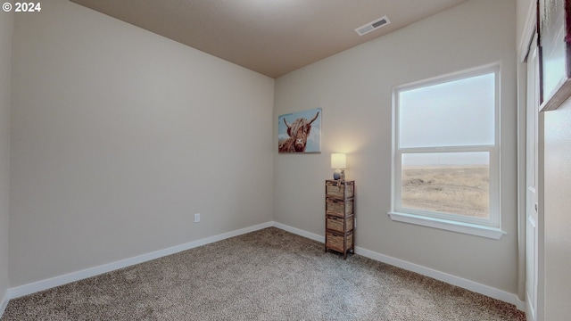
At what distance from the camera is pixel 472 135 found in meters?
2.12

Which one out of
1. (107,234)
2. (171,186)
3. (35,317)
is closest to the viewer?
(35,317)

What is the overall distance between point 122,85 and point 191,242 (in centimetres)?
208

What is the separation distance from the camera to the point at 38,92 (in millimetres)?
2016

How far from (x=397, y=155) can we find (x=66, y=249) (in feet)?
11.7

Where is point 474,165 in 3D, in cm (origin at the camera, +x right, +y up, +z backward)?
(180, -5, -212)

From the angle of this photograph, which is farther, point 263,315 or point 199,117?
point 199,117

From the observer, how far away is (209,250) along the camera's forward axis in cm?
292

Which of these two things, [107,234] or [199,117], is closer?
[107,234]

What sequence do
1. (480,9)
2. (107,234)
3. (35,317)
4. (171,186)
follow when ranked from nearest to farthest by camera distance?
(35,317)
(480,9)
(107,234)
(171,186)

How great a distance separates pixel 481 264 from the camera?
6.52ft

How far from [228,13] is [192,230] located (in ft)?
8.71

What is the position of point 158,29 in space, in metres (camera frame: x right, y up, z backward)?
(-1.49, 1.54, -2.61)

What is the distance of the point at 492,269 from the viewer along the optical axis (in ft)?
6.35

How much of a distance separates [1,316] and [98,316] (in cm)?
73

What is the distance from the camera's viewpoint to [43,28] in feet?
6.66

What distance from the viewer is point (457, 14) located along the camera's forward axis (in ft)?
6.98

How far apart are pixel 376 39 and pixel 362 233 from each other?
2397 millimetres

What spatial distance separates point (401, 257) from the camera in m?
2.48

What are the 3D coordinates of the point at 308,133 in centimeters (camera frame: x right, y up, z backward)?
(35, 42, -345)

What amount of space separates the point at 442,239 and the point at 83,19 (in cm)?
419

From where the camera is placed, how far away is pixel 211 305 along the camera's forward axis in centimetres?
183

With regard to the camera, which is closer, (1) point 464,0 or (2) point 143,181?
(1) point 464,0
